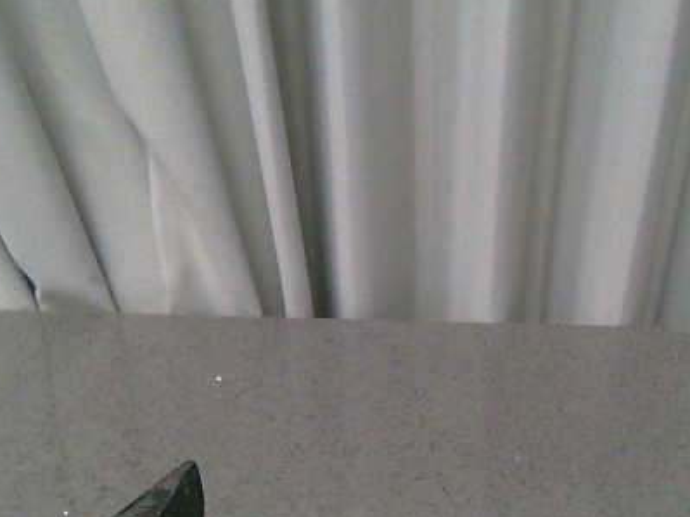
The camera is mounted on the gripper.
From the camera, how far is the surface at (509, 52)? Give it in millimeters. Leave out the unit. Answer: 581
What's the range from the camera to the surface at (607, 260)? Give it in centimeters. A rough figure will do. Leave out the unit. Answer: 66
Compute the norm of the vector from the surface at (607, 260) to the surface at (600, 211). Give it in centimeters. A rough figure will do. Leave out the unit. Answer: 5
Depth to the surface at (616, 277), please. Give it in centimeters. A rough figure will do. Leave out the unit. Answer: 66
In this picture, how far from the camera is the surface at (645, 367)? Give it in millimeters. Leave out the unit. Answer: 599
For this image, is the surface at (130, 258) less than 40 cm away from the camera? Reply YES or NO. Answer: NO
